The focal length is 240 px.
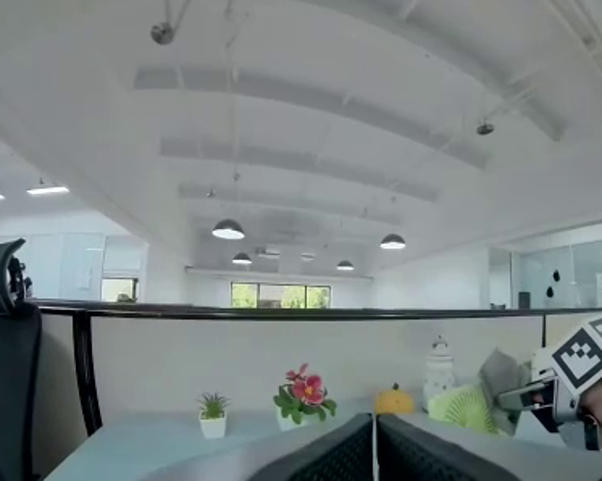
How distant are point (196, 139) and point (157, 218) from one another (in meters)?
1.588

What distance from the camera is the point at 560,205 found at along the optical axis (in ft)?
7.801

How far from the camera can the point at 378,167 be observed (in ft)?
14.671

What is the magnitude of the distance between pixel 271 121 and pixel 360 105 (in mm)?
1297

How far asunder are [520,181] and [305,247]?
16.356 feet

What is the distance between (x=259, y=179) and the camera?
495.6 cm

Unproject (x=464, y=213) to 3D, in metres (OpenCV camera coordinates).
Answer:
(3.201, -0.677, 4.241)

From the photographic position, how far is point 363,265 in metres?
6.392

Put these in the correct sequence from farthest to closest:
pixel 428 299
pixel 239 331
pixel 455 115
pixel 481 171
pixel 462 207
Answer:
pixel 428 299, pixel 462 207, pixel 481 171, pixel 455 115, pixel 239 331

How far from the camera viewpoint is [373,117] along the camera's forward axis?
10.989 ft

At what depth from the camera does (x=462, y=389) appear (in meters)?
0.254

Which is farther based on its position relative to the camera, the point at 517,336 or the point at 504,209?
the point at 504,209

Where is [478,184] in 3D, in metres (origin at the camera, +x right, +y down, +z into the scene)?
(3.307, -1.250, 3.948)

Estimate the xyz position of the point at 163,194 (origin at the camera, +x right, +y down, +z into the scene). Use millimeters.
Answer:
(-2597, -923, 4662)

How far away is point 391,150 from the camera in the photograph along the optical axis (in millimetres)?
3969

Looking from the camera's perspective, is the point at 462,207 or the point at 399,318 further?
the point at 462,207

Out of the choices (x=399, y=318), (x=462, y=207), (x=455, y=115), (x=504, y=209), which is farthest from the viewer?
(x=462, y=207)

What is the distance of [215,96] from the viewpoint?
10.600 ft

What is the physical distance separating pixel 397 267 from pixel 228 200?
4.345 metres

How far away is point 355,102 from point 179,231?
446.1 cm

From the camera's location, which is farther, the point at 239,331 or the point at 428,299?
the point at 428,299

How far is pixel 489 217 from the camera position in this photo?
3648 mm

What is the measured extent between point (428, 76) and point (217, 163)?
3549 mm
